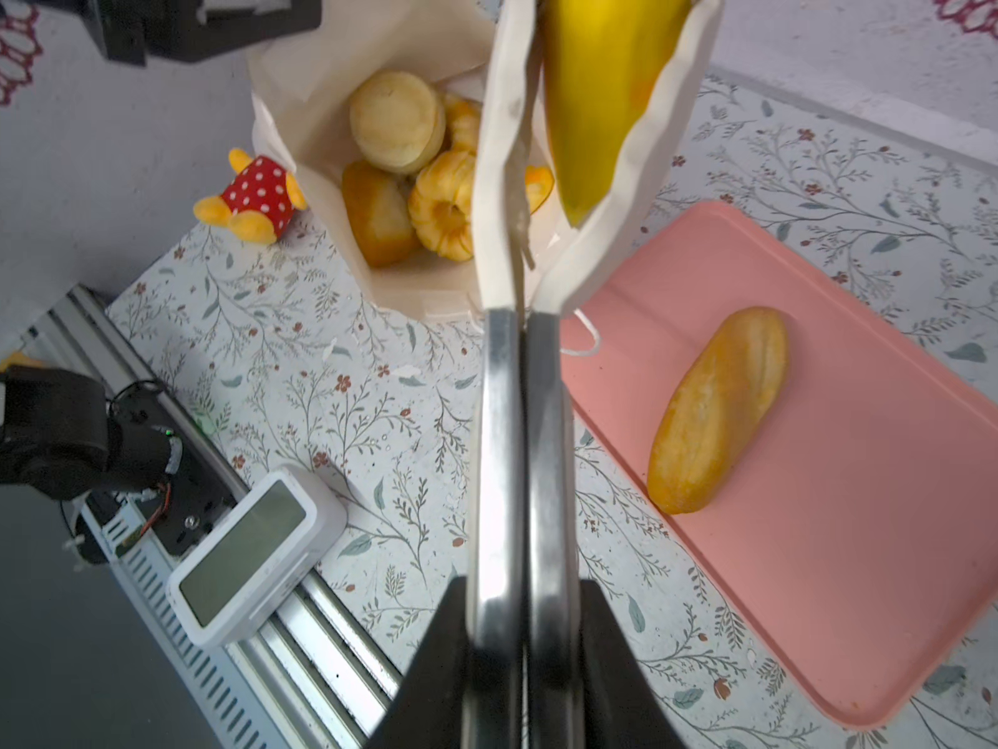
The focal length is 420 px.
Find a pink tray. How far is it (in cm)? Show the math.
Position in the image: (886, 508)
Edge pixels: (695, 559), (896, 330)
Apparent size = sqrt((896 - 695)^2 + (559 - 330)^2) = 305 px
Actual size: about 27.0 cm
Depth = focal length * actual size / apparent size = 420 * 27.0 / 305 = 37.2 cm
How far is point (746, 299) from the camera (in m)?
0.42
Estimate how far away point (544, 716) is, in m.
0.06
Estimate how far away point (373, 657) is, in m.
0.36
